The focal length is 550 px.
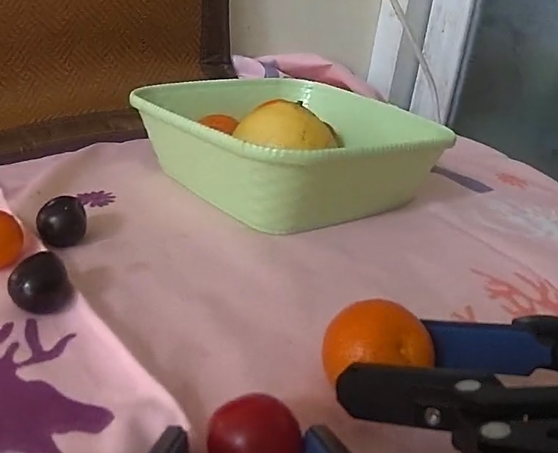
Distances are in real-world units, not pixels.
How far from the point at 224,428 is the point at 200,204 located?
0.652 feet

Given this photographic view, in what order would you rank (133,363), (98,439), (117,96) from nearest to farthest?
(98,439) → (133,363) → (117,96)

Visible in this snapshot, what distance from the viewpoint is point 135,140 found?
1.398 feet

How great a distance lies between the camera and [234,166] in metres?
0.282

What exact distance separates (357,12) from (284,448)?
647 mm

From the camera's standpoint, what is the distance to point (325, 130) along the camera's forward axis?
0.316 m

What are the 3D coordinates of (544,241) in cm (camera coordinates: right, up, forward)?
(18.8, -0.5, 35.7)

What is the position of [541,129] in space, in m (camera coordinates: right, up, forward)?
(0.310, 0.124, 0.594)

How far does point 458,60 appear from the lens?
63.9cm

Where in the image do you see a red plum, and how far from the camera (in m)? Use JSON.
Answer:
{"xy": [254, 442], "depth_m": 0.136}

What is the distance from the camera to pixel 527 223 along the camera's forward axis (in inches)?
15.04

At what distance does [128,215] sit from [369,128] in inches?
7.95

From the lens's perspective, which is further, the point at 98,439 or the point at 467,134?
the point at 467,134

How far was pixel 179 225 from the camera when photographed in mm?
297

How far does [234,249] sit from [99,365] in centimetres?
10.9

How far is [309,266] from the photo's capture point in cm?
27.4

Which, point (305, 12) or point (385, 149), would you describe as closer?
point (385, 149)

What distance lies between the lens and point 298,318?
0.770 ft
